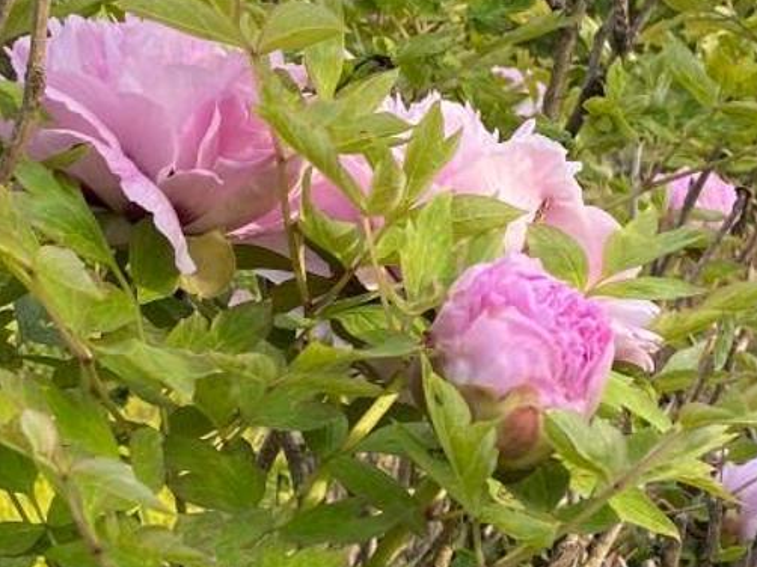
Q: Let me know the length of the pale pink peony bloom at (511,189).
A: 6.7 in
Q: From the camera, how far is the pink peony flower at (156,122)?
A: 39.2 in
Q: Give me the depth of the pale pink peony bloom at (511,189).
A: 42.7 in
